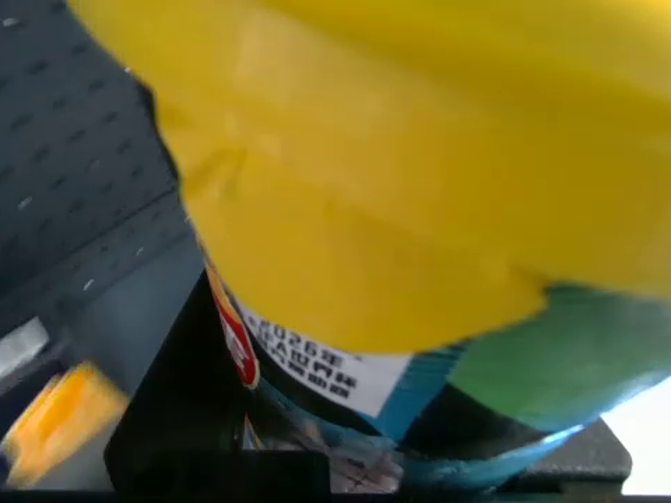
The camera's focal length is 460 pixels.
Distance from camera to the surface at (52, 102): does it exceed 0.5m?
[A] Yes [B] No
B
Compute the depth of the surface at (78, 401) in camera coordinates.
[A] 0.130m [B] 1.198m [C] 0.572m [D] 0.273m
D
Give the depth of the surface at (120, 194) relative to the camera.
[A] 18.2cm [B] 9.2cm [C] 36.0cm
C
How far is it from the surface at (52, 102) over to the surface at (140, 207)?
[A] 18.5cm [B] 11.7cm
B
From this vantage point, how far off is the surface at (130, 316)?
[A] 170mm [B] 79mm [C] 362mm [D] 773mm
C
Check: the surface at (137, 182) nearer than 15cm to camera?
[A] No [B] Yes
A
